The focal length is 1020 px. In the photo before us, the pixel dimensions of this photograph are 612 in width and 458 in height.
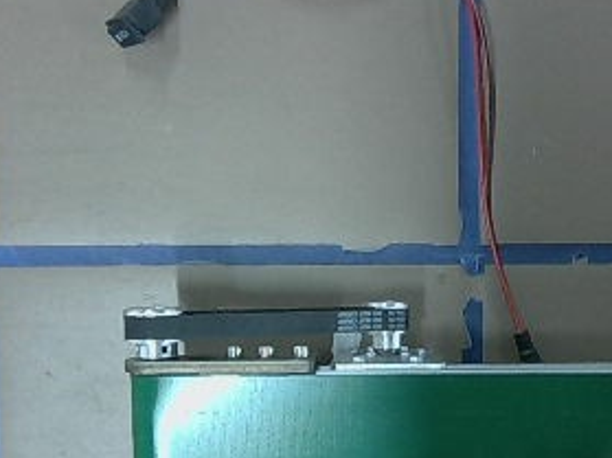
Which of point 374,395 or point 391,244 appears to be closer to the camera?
point 374,395

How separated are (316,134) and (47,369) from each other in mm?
176

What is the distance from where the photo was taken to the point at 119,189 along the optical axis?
50.4cm

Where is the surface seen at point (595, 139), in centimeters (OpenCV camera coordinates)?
(13.9, -4.3, 48.8)

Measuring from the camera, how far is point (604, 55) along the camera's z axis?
0.488 m

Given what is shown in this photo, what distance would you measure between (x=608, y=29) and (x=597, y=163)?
6.3cm

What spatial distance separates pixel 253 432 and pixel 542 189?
0.602 feet

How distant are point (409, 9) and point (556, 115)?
8.6cm

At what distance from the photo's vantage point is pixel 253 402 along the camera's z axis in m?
0.428

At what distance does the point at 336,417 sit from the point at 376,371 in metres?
0.026

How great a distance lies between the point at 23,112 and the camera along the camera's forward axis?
0.508 m

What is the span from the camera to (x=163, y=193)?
0.503 meters

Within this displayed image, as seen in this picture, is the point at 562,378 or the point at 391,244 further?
the point at 391,244

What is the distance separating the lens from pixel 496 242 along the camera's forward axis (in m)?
0.491

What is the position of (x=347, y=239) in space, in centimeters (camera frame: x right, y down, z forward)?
(2.0, 0.5, 49.7)

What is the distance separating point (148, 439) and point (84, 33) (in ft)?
0.653

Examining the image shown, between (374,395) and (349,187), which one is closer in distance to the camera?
(374,395)

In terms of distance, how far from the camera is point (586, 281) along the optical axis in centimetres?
48.8

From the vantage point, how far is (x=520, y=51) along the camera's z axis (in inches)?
19.31

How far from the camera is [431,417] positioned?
42.3 centimetres

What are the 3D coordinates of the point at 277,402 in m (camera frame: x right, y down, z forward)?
(-0.012, 0.073, 0.428)
